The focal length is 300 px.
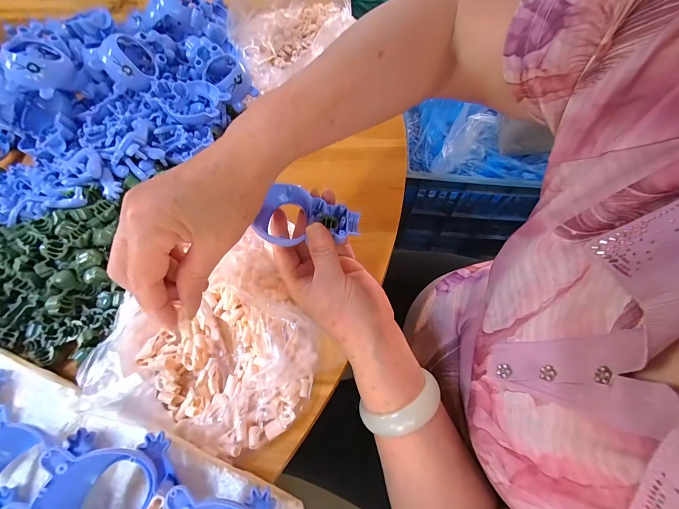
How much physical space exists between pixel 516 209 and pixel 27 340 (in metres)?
1.035

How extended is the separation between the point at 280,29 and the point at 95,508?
58.9 cm

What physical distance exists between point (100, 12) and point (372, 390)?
53.4 cm

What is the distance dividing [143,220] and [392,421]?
8.65 inches

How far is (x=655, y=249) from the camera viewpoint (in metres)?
0.174

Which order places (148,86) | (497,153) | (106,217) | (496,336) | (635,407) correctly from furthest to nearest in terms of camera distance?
(497,153), (148,86), (106,217), (496,336), (635,407)

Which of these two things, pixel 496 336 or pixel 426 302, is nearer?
pixel 496 336

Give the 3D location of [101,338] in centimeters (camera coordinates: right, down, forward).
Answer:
(-21.2, 7.4, 26.8)

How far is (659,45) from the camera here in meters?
0.159

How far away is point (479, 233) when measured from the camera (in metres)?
1.015

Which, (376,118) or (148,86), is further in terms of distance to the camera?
(148,86)

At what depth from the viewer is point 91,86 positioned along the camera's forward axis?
1.207 ft

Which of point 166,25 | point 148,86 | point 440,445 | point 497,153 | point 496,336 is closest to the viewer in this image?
point 440,445

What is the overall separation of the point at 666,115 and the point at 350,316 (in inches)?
8.62

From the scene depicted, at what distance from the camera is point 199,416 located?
22.5 centimetres

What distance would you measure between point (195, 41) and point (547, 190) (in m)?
0.442

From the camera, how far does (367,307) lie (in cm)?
23.1

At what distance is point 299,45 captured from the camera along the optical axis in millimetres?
464

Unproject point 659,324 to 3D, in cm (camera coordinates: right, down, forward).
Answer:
(16.2, 3.6, 15.3)

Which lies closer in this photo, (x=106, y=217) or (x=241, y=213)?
(x=241, y=213)

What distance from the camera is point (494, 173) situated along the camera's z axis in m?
0.867

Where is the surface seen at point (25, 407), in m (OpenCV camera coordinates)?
(-0.236, 0.115, 0.226)

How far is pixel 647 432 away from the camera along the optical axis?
151 mm
